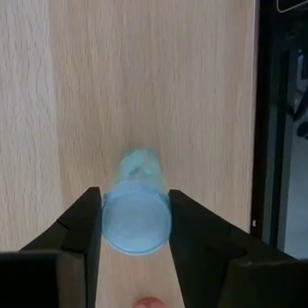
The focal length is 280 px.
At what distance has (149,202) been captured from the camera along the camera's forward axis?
0.317 feet

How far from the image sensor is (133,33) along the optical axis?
15.2 cm

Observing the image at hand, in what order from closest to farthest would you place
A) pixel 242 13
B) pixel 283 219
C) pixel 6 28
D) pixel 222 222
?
1. pixel 222 222
2. pixel 6 28
3. pixel 242 13
4. pixel 283 219

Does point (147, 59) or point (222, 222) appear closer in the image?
point (222, 222)

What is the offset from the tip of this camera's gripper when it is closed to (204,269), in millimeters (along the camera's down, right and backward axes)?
(11, 20, 32)

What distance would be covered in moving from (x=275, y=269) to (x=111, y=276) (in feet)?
0.462

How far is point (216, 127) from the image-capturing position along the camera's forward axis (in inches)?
6.68

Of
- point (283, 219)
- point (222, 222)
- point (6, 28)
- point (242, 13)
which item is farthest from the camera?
point (283, 219)

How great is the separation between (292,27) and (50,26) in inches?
5.96

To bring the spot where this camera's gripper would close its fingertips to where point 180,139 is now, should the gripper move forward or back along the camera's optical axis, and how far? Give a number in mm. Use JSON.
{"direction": "forward", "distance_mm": 56}

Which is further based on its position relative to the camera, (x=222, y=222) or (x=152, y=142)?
(x=152, y=142)

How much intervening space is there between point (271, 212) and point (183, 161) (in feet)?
0.329

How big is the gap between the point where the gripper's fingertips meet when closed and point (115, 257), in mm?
76

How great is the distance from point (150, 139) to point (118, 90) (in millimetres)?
33

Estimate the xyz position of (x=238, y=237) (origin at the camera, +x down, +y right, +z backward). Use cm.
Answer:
(2.1, 2.0, -7.2)

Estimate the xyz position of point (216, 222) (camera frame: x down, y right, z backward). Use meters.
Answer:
(0.019, 0.017, -0.080)

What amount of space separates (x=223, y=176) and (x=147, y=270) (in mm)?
75

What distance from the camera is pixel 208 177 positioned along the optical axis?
0.173 meters

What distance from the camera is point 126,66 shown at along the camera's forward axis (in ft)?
0.505

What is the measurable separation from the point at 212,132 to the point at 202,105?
1.7 cm

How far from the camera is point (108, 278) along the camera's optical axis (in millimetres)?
170

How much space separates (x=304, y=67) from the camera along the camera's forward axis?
197 mm

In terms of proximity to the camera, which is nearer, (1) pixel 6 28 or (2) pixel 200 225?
(2) pixel 200 225

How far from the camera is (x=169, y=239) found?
4.15 inches

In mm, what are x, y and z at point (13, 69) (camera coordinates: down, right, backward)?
(-46, -77, -142)

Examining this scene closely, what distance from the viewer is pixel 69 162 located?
15.5cm

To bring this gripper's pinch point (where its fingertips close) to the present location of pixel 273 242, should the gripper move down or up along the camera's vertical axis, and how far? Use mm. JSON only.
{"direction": "down", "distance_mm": 49}
